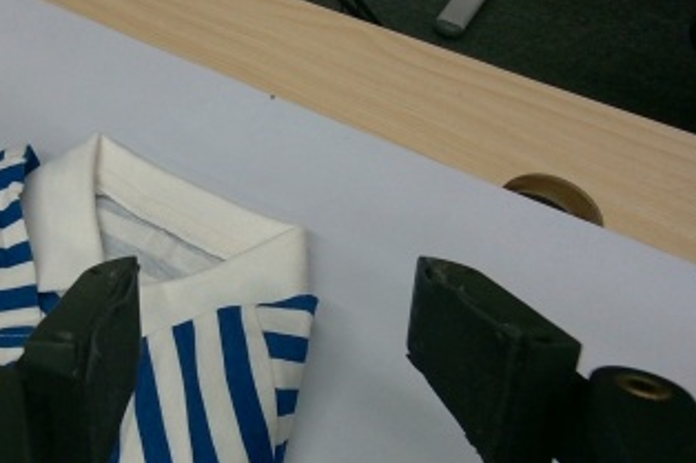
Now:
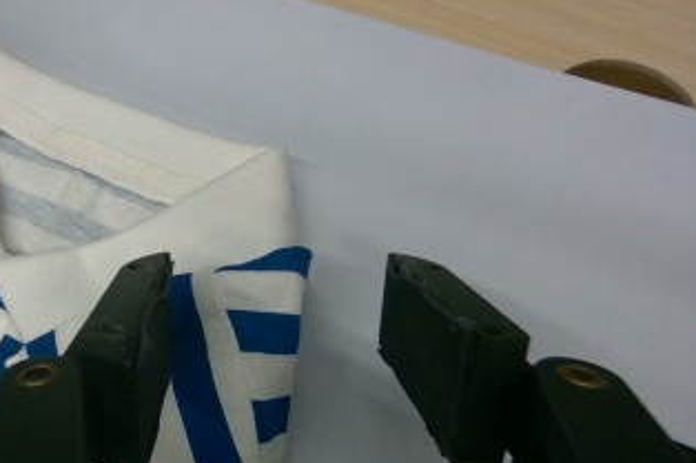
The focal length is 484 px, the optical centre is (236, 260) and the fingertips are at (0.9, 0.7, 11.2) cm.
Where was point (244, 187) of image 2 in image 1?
[277, 251]
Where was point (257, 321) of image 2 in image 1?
[281, 340]
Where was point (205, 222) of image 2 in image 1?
[248, 273]
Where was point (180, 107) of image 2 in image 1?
[233, 189]
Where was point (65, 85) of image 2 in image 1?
[154, 167]
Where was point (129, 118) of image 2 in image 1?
[199, 196]
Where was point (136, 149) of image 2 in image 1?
[202, 218]
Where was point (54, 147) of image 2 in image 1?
[145, 211]
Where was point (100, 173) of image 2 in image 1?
[176, 232]
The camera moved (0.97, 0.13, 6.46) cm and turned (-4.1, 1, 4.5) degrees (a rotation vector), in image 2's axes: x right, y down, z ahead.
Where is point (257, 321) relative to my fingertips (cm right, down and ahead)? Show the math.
In image 1: (281, 340)
Lens distortion: small
Corrected for the turn = (281, 340) rotated by (4.1, -1, -4.5) degrees = (277, 301)
Shift in x = 277 - 257 = 20 px
Pixels from centre = 277 - 236 = 41 px
Depth = (focal length * move right - pixels from centre * move ahead) / shift = (484 * 0.97 - 41 * 6.46) / 20 = (469.48 - 264.86) / 20 = 204.62 / 20 = 10.2 cm
Right of the camera = (x - centre x) * depth / focal length = (257 - 236) * 10.2 / 484 = 0.4 cm
Down from the camera = (y - centre y) * depth / focal length = (321 - 260) * 10.2 / 484 = 1.3 cm
From the fingertips = (right, down, depth) - fingertips = (0.4, 1.3, 10.2) - (0.9, 0.7, 11.2) = (-0.5, 0.6, -1.0) cm
Between the fingers? yes
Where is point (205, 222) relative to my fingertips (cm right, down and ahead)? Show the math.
In image 1: (248, 273)
Lens distortion: small
Corrected for the turn = (248, 273) rotated by (4.1, -1, -4.5) degrees = (239, 238)
Shift in x = 239 - 205 = 34 px
Pixels from centre = 239 - 236 = 3 px
Depth = (focal length * move right - pixels from centre * move ahead) / shift = (484 * 0.97 - 3 * 6.46) / 34 = (469.48 - 19.38) / 34 = 450.1 / 34 = 13.2 cm
Right of the camera = (x - centre x) * depth / focal length = (205 - 236) * 13.2 / 484 = -0.8 cm
Down from the camera = (y - centre y) * depth / focal length = (222 - 260) * 13.2 / 484 = -1.0 cm
From the fingertips = (right, down, depth) - fingertips = (-0.8, -1.0, 13.2) - (0.9, 0.7, 11.2) = (-1.7, -1.7, 2.0) cm
Between the fingers? no
